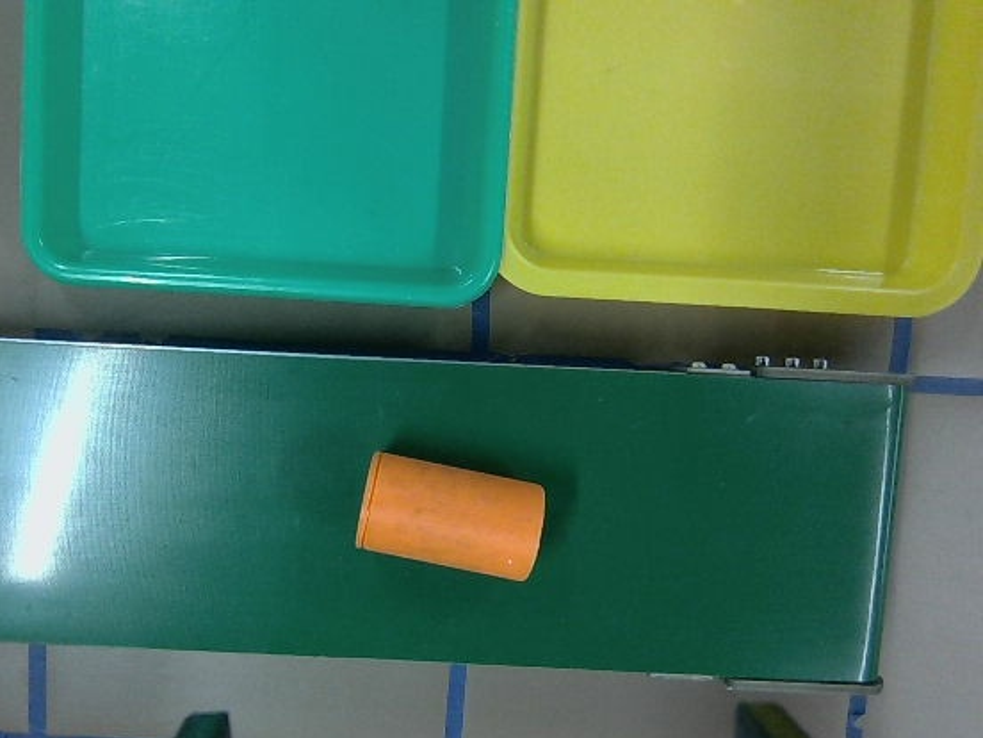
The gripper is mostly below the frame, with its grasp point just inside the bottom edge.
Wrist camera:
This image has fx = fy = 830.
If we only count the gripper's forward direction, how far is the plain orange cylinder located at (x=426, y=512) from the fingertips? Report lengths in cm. 22 centimetres.
